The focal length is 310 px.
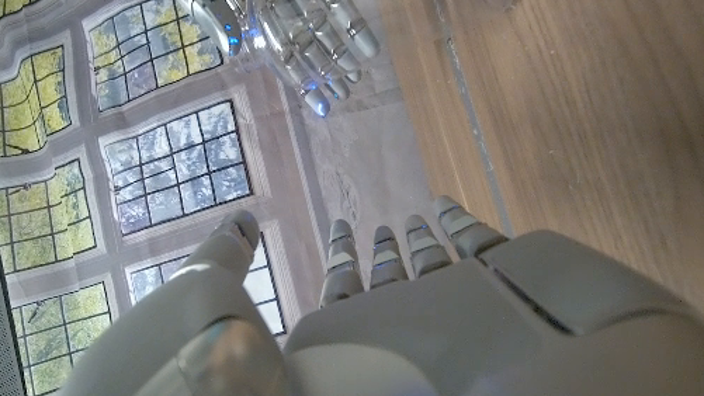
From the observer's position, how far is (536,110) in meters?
0.192

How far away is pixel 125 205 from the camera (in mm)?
564

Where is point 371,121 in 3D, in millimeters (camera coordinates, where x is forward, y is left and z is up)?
(551, -33, 123)

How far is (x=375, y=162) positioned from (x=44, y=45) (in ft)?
2.354

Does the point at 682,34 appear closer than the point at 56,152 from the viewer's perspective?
Yes

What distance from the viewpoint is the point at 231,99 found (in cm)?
55.6

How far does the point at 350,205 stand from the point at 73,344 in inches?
23.78

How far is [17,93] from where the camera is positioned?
652 millimetres

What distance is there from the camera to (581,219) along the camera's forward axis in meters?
0.179

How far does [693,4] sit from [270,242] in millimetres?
511

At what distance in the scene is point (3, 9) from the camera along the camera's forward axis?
0.656 meters

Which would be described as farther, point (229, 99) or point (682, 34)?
point (229, 99)

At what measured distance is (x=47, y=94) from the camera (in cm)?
60.8

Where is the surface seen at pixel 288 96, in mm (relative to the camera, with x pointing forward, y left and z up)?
(555, 114, 166)

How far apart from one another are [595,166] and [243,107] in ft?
1.711

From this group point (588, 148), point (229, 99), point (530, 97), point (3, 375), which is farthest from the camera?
point (3, 375)

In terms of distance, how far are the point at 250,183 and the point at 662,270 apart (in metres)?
0.511

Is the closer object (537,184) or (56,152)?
(537,184)

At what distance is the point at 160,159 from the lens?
0.560 meters

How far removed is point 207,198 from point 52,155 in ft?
1.190

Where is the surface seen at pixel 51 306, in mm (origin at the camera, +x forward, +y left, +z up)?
(589, 596, -198)

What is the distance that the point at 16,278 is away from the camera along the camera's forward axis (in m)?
0.585

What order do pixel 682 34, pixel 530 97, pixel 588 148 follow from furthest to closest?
pixel 530 97, pixel 588 148, pixel 682 34
